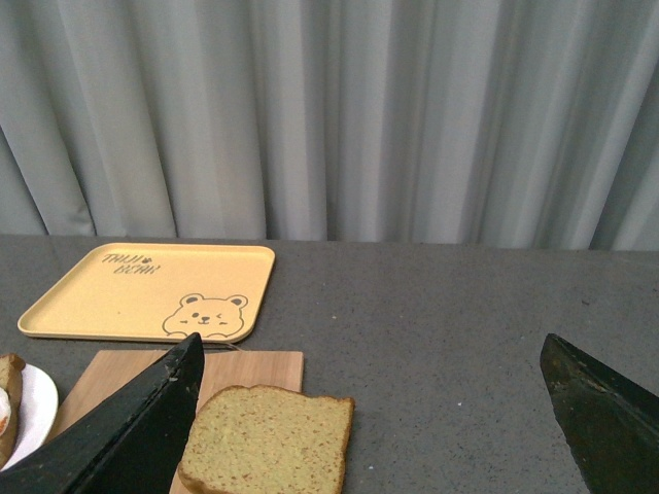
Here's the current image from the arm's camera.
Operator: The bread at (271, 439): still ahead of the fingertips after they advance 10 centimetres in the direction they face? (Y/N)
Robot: Y
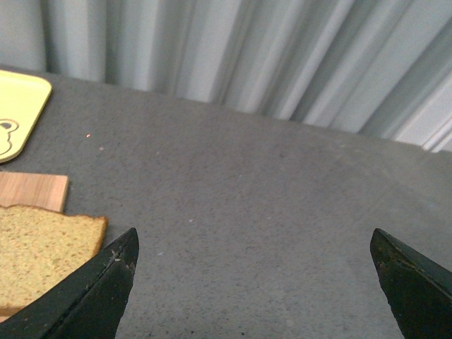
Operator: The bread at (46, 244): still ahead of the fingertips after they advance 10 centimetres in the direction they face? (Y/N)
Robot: Y
